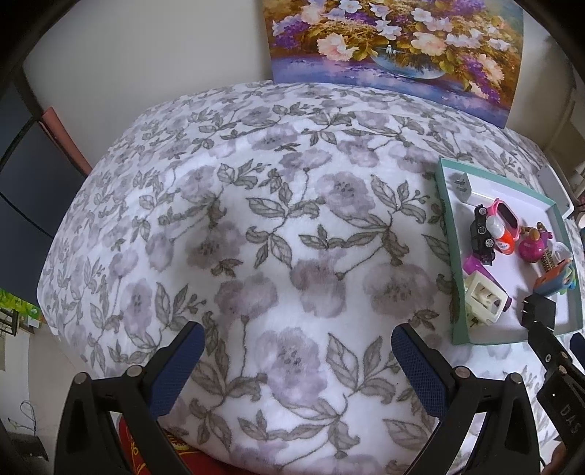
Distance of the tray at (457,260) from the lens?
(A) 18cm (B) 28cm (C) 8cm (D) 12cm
A
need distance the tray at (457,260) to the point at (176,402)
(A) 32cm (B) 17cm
A
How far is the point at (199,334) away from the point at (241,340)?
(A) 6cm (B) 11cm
B
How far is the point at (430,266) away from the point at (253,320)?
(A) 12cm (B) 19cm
B
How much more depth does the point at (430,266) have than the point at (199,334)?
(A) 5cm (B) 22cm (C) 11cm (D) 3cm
C
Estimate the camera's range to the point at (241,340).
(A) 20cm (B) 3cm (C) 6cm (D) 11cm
A
